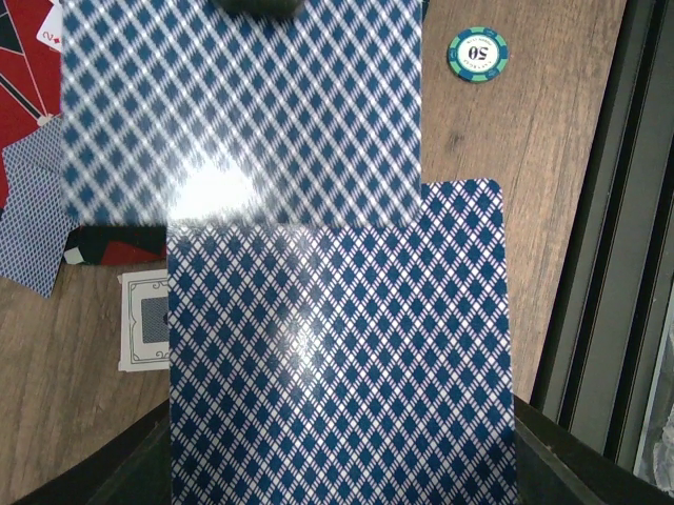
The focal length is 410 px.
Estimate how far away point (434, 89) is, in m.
0.285
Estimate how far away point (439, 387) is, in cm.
7.1
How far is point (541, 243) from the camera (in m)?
0.268
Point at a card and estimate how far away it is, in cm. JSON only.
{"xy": [143, 352], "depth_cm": 26.4}
